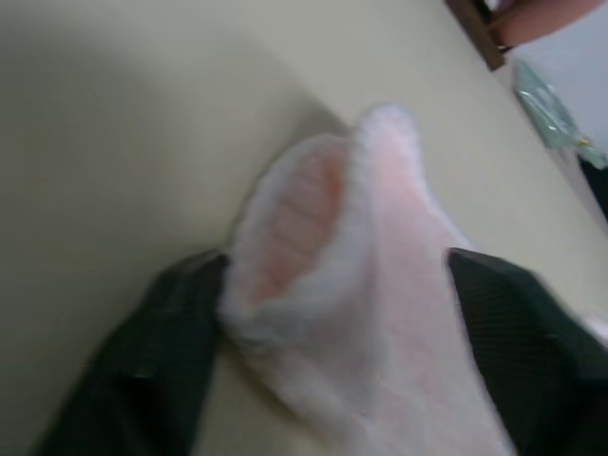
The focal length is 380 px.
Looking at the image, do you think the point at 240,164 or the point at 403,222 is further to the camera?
the point at 403,222

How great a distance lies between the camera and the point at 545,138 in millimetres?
549

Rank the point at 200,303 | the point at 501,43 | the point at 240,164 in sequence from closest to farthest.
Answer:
the point at 200,303 < the point at 240,164 < the point at 501,43

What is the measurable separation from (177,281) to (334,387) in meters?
0.045

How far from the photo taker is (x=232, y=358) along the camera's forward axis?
8.3 centimetres

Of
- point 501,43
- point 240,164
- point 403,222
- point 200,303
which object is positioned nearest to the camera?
point 200,303

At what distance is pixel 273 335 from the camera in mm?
84

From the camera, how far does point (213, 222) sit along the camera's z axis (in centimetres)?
9.4

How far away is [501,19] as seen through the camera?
428 mm

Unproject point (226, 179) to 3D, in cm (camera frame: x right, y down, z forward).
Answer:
(-2.1, -1.4, 10.2)

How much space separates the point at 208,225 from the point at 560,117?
650 mm

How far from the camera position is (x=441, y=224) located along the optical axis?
16.0 centimetres

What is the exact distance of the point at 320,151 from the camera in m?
0.127

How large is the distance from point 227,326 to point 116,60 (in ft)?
0.243

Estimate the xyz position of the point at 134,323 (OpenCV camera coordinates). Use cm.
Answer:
(-2.9, 1.6, 6.4)

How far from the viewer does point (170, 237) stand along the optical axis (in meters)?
0.087

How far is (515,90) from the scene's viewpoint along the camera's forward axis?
524mm

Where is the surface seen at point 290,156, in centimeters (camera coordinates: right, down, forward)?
(-0.5, -2.4, 12.2)

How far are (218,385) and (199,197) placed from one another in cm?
4.5

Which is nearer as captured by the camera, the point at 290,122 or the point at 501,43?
the point at 290,122

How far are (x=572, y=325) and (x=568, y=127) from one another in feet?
2.100

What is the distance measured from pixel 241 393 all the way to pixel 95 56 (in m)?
0.089

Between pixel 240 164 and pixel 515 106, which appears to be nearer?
pixel 240 164
